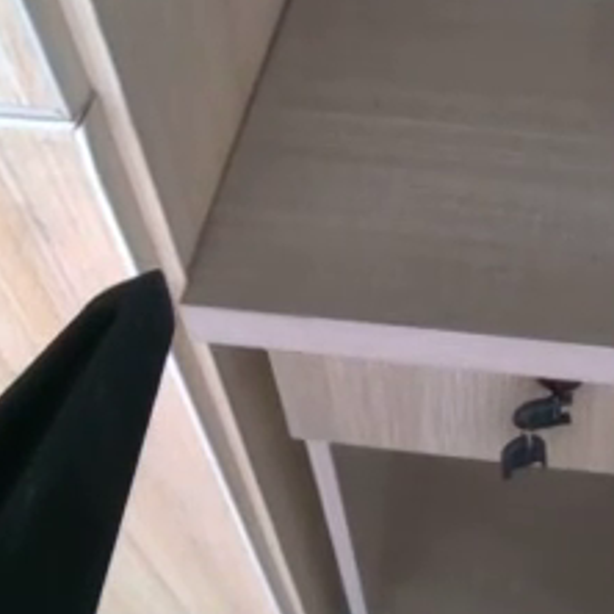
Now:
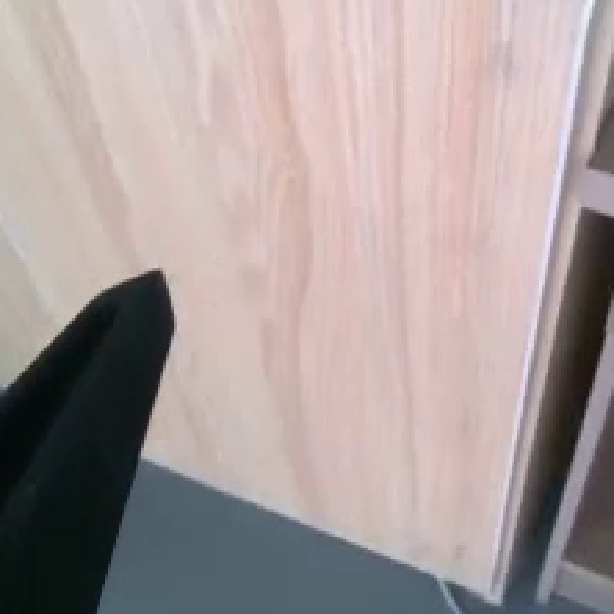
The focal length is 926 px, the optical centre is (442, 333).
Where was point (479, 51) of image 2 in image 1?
[1, 214]
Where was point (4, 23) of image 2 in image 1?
out of view
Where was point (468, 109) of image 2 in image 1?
[24, 271]
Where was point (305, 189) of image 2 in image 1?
out of view
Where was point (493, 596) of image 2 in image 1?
out of view
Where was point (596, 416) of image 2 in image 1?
[332, 504]
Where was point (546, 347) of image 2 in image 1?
[237, 466]
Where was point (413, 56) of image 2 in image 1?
out of view
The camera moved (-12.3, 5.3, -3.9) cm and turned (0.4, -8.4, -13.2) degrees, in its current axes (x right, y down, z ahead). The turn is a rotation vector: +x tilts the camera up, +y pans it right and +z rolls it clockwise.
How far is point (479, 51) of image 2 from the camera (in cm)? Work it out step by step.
Match in image 1: (1, 214)
Lens distortion: small
Without the rotation = (1, 214) rotated by (-0.4, 8.4, 13.2) degrees = (192, 149)
Shift in x = 192 − 479 = -287 px
Pixels from centre = 192 − 442 = -250 px
Depth = (focal length × move right − pixels from centre × move ahead) / shift = (926 × (-12.3) − (-250) × (-3.9)) / (-287) = (-11389.8 − 975) / (-287) = -12364.8 / (-287) = 43.1 cm
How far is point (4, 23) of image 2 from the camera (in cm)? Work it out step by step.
Match in image 1: out of view, so can't triangulate
Estimated depth ≈ 53.4 cm
